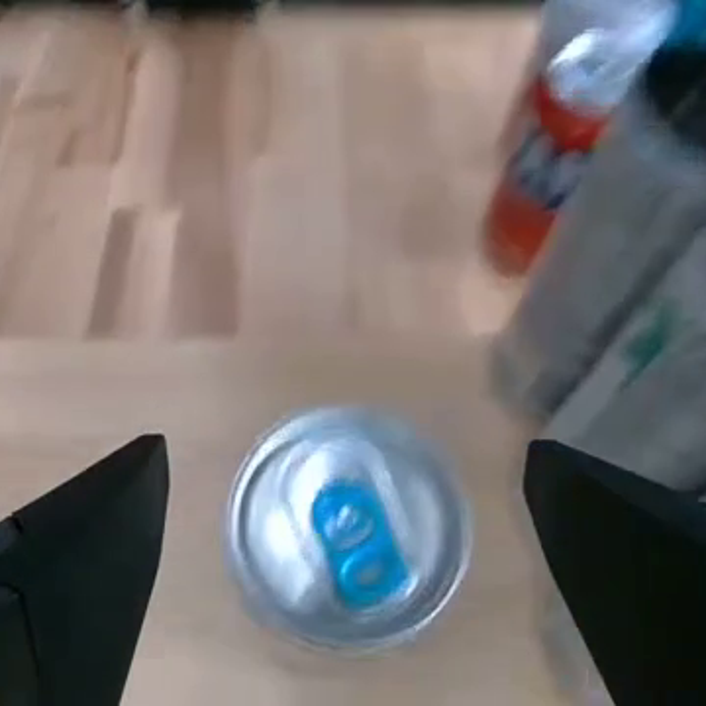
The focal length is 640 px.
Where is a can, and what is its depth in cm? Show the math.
Position in the image: (350, 532)
Edges: (348, 408), (348, 652)
Size in pixels = 652 - 408 = 244 px
Actual size ≈ 10.2 cm
Depth = focal length × actual size / size in pixels = 640 × 10.2 / 244 = 26.8 cm
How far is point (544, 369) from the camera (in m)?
0.258
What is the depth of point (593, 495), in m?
0.086
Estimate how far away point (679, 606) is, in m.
0.070
